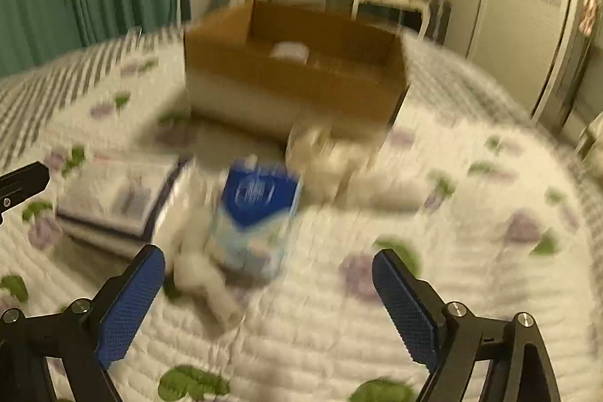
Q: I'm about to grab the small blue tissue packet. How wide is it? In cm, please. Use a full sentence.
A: The real width of the small blue tissue packet is roughly 5.4 cm.
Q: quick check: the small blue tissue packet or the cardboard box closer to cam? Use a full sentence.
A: Depth-wise, of the small blue tissue packet and the cardboard box, the nearer is the small blue tissue packet.
